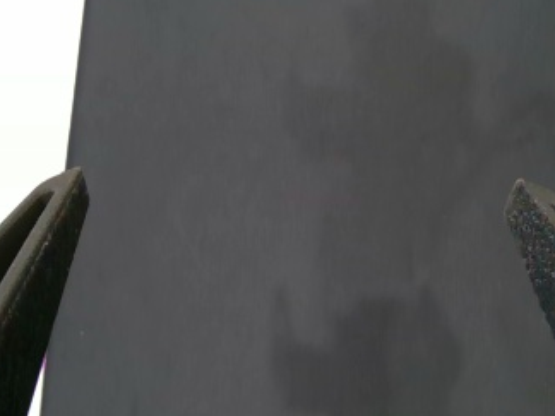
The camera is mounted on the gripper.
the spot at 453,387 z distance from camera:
38.7 cm
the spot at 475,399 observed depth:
38.3 cm
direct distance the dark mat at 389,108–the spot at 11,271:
36.7 cm
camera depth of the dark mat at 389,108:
42.1 cm
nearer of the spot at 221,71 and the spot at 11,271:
The spot at 11,271
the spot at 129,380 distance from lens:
43.0 cm
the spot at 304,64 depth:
43.9 cm
